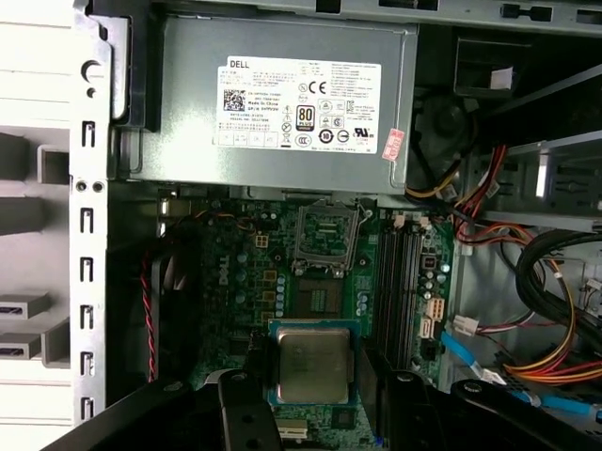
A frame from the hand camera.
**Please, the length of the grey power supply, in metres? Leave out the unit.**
0.118

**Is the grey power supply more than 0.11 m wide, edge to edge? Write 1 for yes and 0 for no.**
0

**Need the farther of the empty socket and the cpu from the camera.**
empty socket

